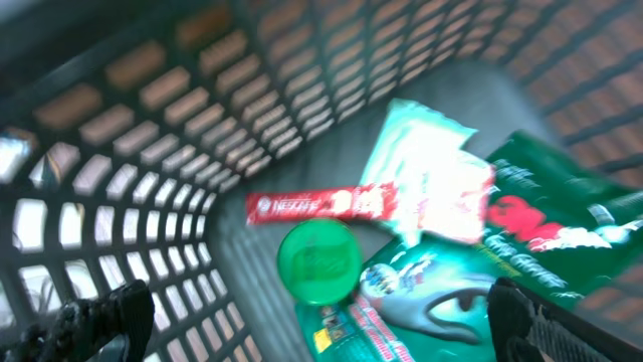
Query: Need depth of point <598, 194> from the camera. Report lengths in cm. Answer in a sentence.
Result: Point <598, 194> has a depth from the camera of 27.6 centimeters.
Query: What's the camera's distance to point <464, 64> in cm? Answer in a sentence.
Result: In this image, the depth of point <464, 64> is roughly 34.0 centimeters.
Query: Which of point <589, 291> and point <301, 322> is at the greater distance from the camera? Answer in a sentence.
Result: Seen from the camera, of point <589, 291> and point <301, 322> the further one is point <301, 322>.
Query: Need the farther of point <69, 117> and point <548, 123> from the camera. Answer in a sentence.
Result: Measured from the camera, the farther of point <69, 117> and point <548, 123> is point <548, 123>.
Query: Let me know the depth of point <345, 318>. Report lengths in cm. Answer in a sentence.
Result: The distance from the camera to point <345, 318> is 29.6 centimeters.
Query: distance point <69, 117> and point <464, 64>
Report lengths in cm. Answer in a sentence.
Result: The distance separating point <69, 117> and point <464, 64> is roughly 34.0 centimeters.
